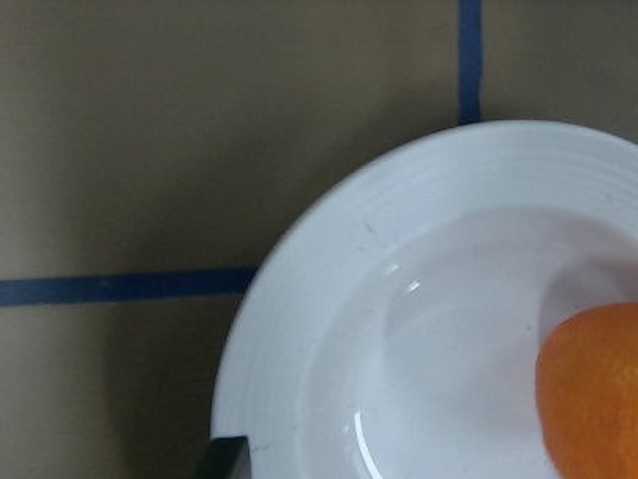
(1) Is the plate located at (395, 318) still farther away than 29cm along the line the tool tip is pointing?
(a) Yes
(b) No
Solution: b
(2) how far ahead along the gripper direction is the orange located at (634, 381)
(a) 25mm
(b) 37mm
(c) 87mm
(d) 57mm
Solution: c
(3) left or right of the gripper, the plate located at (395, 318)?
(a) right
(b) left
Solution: b
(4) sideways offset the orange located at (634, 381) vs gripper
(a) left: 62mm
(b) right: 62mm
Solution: b
